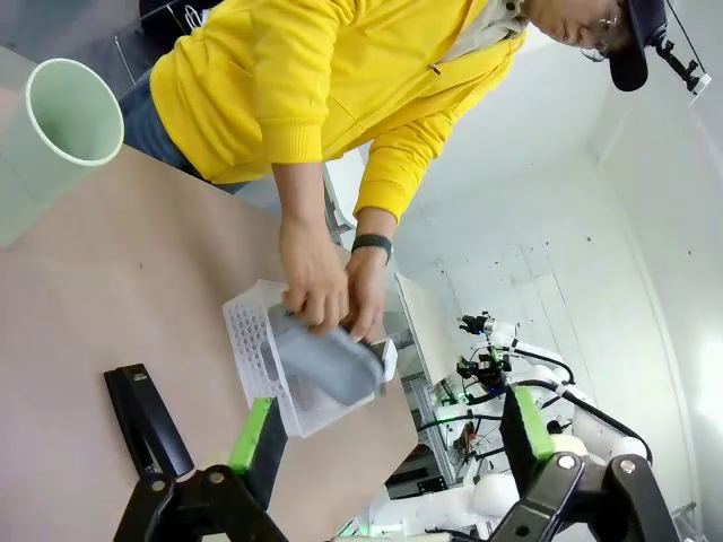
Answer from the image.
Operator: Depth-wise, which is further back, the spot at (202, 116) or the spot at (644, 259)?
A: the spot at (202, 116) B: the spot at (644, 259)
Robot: B
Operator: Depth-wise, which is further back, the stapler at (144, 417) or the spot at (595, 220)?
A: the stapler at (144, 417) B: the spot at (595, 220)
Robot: B
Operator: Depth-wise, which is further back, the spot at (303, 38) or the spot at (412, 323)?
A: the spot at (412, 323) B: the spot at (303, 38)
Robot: A
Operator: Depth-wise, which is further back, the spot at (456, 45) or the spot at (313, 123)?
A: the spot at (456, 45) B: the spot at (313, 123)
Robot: A
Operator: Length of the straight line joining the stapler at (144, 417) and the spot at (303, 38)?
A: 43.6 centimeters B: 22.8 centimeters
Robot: A
